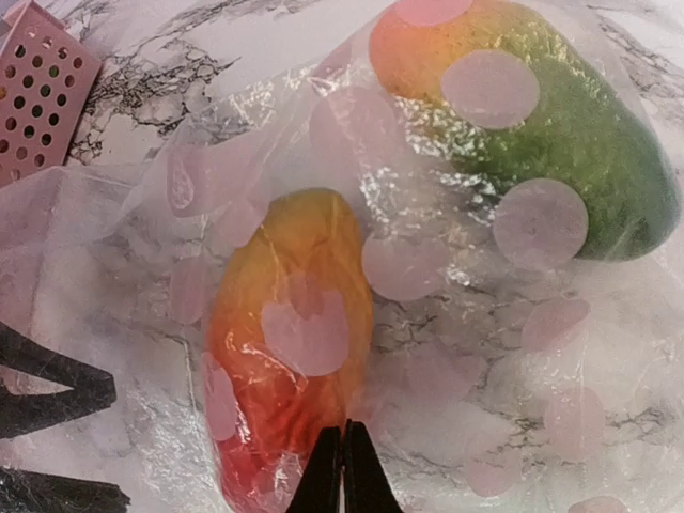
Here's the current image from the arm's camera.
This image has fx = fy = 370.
> Which is nearer to us in this shot, the orange-red fruit at (289, 321) or the spot at (632, 112)?
The orange-red fruit at (289, 321).
> Need the farther of the green-and-orange mango at (566, 139) and the spot at (423, 491) from the camera.
The spot at (423, 491).
> Checking: how far is the orange-red fruit at (289, 321) from the green-and-orange mango at (566, 139), in inches?
3 inches.
> Where along the depth axis is the spot at (295, 446), counting from the camera, in inches?
3 inches.
> how far apart the spot at (609, 164) and the spot at (405, 368)
Give it in inches.
4 inches.
